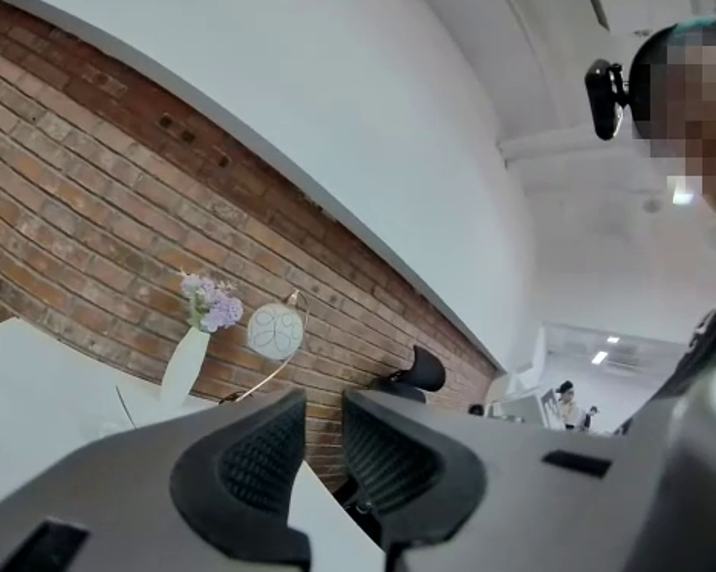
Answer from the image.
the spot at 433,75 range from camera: 90.1 cm
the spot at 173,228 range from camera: 46.2 cm
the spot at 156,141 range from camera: 39.4 cm
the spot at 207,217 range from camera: 51.5 cm
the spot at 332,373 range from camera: 85.7 cm
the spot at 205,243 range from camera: 52.1 cm
